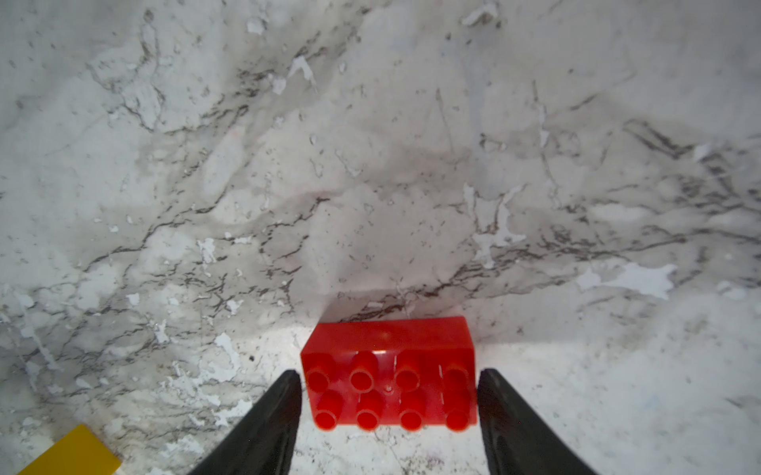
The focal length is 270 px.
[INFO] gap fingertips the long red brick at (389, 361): 0.9 centimeters
